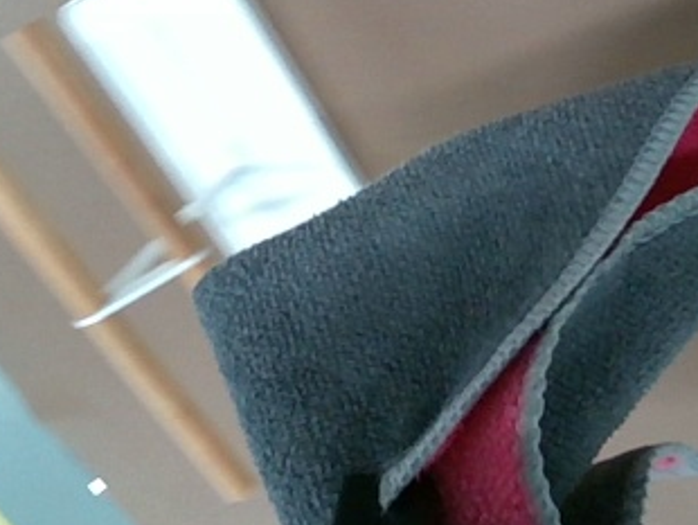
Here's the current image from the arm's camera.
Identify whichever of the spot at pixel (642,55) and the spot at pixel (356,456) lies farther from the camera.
spot at pixel (642,55)

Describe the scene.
A folded, fuzzy fabric with stitched edges fills much of the right side of the view. Behind it, out of focus, are two wooden rods with white pieces attached and a bright white panel, against a brownish surface. A patch of light blue shows in the lower left corner.

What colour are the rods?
Light brown, like wood.

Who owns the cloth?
Can't tell from the photo.

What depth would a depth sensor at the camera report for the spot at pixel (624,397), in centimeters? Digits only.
19.1

